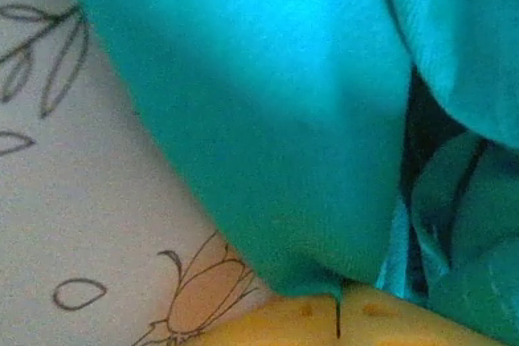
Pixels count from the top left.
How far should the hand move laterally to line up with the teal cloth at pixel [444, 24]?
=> right 0.5 in
